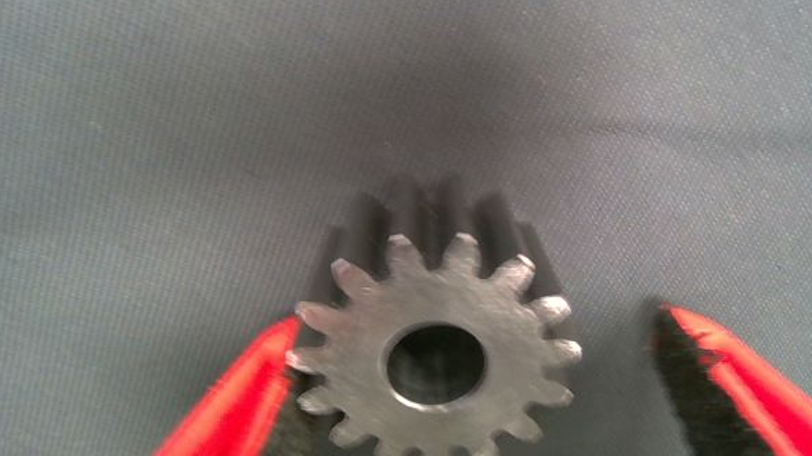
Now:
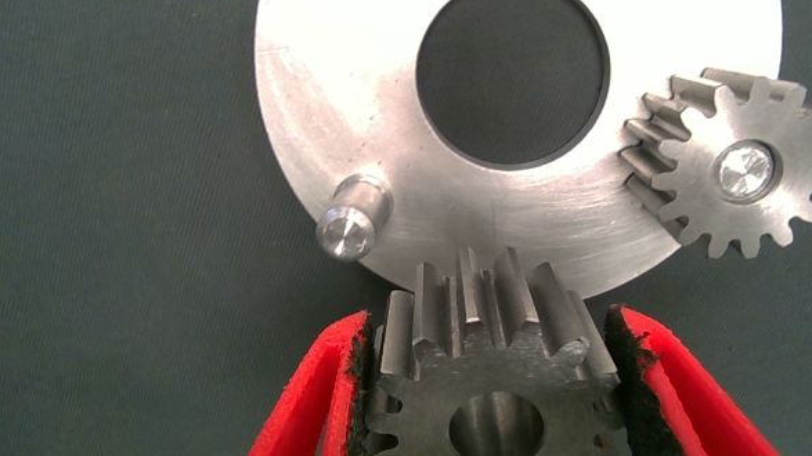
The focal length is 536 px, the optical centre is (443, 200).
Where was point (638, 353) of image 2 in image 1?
on the gripper
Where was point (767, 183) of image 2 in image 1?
out of view
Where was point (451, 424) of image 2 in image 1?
on the gripper
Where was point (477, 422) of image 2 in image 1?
moved
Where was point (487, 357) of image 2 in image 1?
moved
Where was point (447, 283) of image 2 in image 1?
on the gripper
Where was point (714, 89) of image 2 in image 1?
out of view
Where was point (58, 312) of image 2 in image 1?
out of view
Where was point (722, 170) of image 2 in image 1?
out of view
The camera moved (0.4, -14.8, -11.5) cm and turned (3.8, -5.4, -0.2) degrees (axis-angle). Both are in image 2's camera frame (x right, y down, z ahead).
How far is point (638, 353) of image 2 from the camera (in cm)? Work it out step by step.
Same point in image 1: it moves with the camera, so can't triangulate
Depth: about 8.1 cm
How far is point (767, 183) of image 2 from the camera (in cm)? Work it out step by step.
Same point in image 1: out of view, so can't triangulate
Depth: about 11.6 cm
